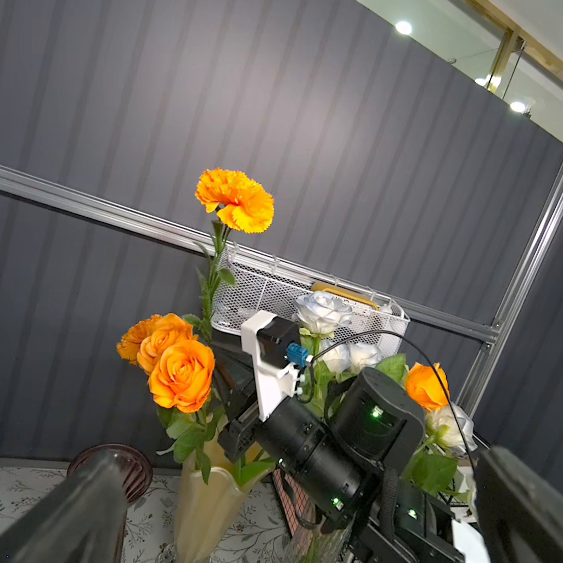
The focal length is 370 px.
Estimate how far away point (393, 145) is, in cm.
75.5
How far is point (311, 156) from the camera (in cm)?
70.6
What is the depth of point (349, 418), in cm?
31.1
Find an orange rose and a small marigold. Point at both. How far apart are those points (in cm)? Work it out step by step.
Orange rose: at (180, 379), depth ≈ 37.0 cm
Small marigold: at (227, 189), depth ≈ 37.6 cm
Offset across the image ≈ 18.5 cm
Depth offset = 37.6 − 37.0 = 0.6 cm
Distance = √(offset across the image² + depth offset²) = √(18.5² + 0.6²) = 18.5 cm
